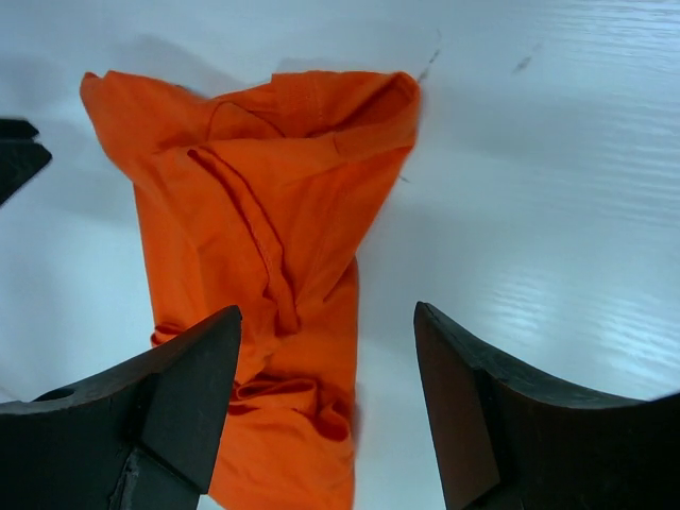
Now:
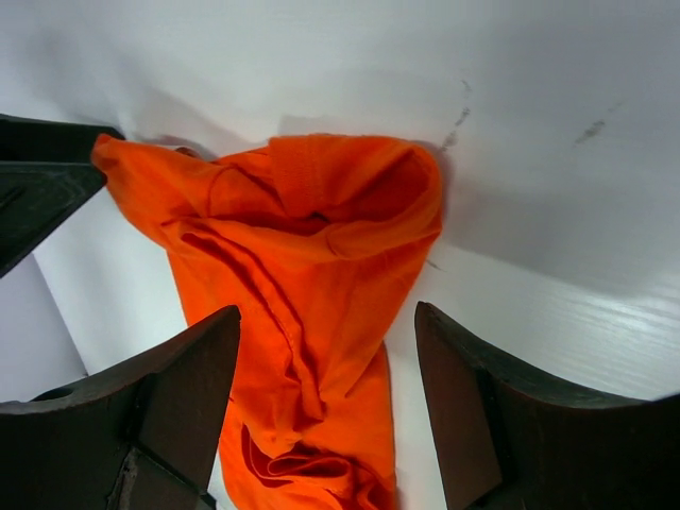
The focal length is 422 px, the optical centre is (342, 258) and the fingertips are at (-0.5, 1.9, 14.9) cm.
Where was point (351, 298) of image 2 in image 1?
[333, 211]
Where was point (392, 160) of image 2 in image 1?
[382, 85]
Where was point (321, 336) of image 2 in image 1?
[301, 252]
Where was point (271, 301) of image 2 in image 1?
[255, 225]
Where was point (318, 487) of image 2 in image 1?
[284, 407]
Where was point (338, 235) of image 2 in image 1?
[343, 135]
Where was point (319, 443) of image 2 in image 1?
[289, 362]
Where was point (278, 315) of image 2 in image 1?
[260, 238]
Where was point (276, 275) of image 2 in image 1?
[262, 199]
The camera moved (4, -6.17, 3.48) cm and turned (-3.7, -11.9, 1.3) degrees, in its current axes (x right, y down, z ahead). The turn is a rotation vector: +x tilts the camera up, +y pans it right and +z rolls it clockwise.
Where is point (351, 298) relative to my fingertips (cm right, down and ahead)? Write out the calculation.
In image 1: (333, 211)
Lens distortion: small
With the camera's turn undone = (333, 211) rotated by (3.7, 11.9, -1.3) degrees = (421, 181)
Shift in y = 181 - 298 = -117 px
Pixels from centre = 181 - 258 = -77 px
Depth = (focal length * move down - pixels from centre * move ahead) / shift = (422 * (-6.17) - (-77) * 3.48) / (-117) = (-2603.74 - (-267.96)) / (-117) = -2335.78 / (-117) = 20.0 cm
Right of the camera = (x - centre x) * depth / focal length = (351 - 342) * 20.0 / 422 = 0.4 cm
Down from the camera = (y - centre y) * depth / focal length = (298 - 258) * 20.0 / 422 = 1.9 cm
Offset = (right, down, depth) - fingertips = (0.4, 1.9, 20.0) - (-0.5, 1.9, 14.9) = (0.9, 0.0, 5.1) cm
Would the fingertips close on that exact spot? no
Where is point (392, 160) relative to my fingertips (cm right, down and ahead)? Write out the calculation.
In image 1: (382, 85)
Lens distortion: small
With the camera's turn undone = (382, 85) rotated by (3.7, 11.9, -1.3) degrees = (472, 42)
Shift in y = 42 - 160 = -118 px
Pixels from centre = 42 - 258 = -216 px
Depth = (focal length * move down - pixels from centre * move ahead) / shift = (422 * (-6.17) - (-216) * 3.48) / (-118) = (-2603.74 - (-751.68)) / (-118) = -1852.06 / (-118) = 15.7 cm
Right of the camera = (x - centre x) * depth / focal length = (392 - 342) * 15.7 / 422 = 1.9 cm
Down from the camera = (y - centre y) * depth / focal length = (160 - 258) * 15.7 / 422 = -3.6 cm
Offset = (right, down, depth) - fingertips = (1.9, -3.6, 15.7) - (-0.5, 1.9, 14.9) = (2.4, -5.5, 0.8) cm
Would the fingertips close on that exact spot? no
